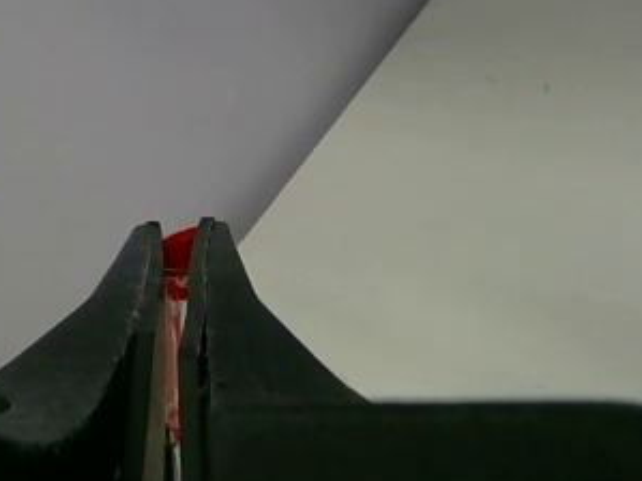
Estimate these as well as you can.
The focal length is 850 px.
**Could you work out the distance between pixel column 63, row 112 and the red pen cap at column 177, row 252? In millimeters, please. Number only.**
508

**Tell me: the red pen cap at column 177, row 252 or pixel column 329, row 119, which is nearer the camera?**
red pen cap at column 177, row 252

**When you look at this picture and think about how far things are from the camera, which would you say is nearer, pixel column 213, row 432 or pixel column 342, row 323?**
pixel column 213, row 432

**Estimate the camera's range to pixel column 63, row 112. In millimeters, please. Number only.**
601

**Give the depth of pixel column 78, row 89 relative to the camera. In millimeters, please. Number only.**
605

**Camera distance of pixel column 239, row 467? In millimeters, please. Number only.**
34

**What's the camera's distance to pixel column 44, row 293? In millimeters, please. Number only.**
622

